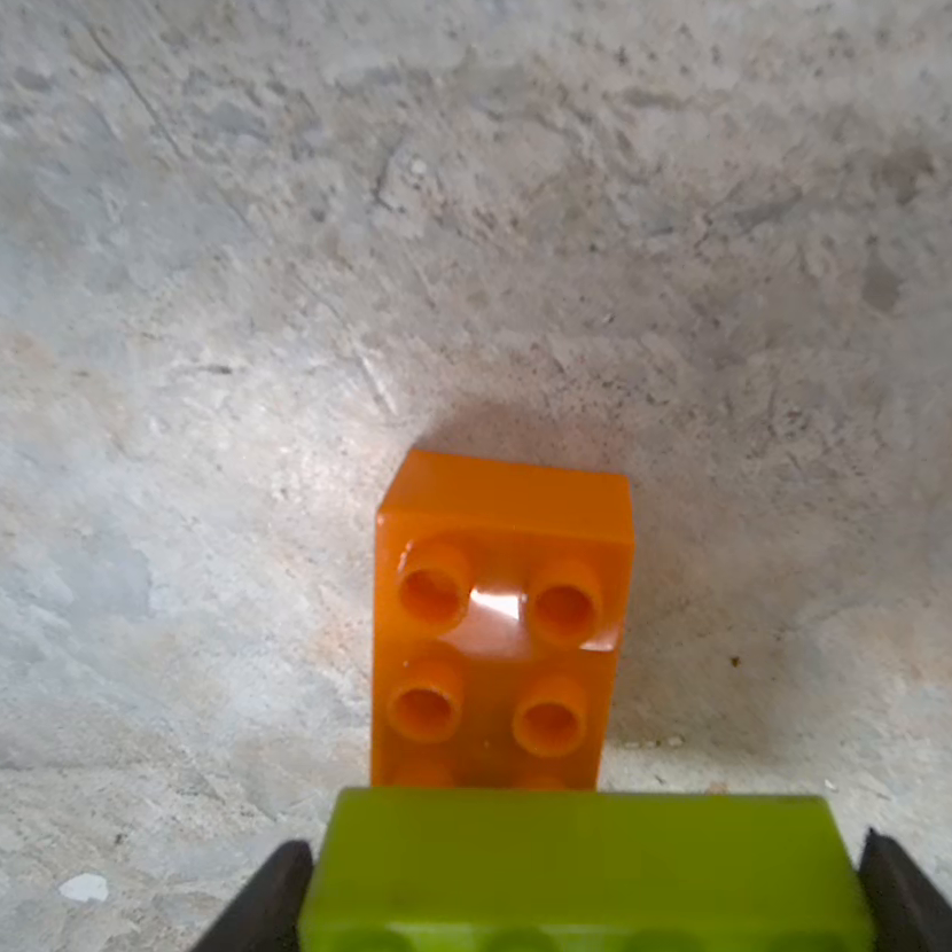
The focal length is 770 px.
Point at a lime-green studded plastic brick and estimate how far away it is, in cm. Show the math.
Pixel: (524, 934)
Endpoints: (301, 933), (872, 933)
Size in pixels = 872 - 301 = 571 px
Actual size ≈ 5.8 cm
Distance from the camera = focal length × actual size / size in pixels = 770 × 5.8 / 571 = 7.8 cm
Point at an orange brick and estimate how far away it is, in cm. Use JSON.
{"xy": [501, 543], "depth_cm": 9.4}
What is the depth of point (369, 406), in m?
0.113
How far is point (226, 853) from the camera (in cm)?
14.1
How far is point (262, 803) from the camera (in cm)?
13.6
